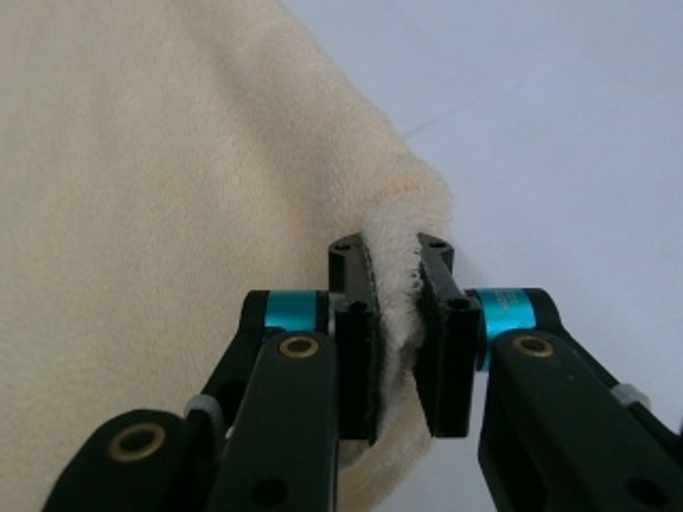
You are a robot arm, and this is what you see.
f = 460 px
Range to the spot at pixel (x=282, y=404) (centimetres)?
The depth is 6 cm.

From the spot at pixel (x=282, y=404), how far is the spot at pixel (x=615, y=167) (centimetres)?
17 cm or so.

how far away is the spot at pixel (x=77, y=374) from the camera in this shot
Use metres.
It's roughly 0.14 m from the lens.

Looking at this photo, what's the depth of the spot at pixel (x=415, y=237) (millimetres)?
I'd say 116 mm.

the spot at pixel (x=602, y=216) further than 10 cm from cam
Yes

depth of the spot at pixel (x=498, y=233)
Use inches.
About 6 in.

